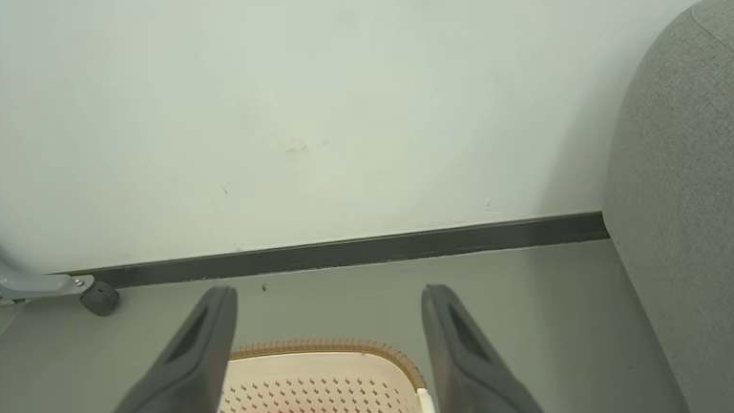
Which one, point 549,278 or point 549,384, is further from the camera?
point 549,278

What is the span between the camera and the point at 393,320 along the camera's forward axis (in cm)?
61.0

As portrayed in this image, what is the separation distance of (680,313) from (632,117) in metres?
0.190

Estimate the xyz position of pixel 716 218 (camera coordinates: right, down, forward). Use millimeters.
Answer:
(225, 8, 303)

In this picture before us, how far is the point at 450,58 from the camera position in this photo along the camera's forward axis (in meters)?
0.536

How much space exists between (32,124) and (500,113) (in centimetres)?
62.3

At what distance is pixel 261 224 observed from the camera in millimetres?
702

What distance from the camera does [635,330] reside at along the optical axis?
1.685 ft

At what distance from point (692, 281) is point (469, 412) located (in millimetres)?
331

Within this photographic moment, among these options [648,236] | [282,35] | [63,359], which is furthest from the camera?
[63,359]

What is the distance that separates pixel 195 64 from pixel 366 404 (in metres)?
0.439

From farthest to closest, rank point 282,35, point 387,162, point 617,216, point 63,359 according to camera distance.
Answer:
point 63,359 → point 387,162 → point 282,35 → point 617,216

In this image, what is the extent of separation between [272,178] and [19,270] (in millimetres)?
565

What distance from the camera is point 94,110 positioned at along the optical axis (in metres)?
0.624

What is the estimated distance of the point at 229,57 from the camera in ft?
1.850

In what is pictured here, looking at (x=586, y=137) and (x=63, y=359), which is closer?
(x=586, y=137)

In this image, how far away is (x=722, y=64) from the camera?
333 mm

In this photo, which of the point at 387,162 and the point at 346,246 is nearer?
the point at 387,162

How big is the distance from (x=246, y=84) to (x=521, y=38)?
12.21 inches

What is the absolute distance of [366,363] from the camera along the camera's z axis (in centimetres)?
41.8

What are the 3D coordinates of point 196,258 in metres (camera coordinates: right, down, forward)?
(-0.283, 0.086, 0.759)

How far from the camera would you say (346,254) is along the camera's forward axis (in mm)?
708

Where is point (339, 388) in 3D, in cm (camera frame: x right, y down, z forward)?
(-2.7, 18.3, 44.5)
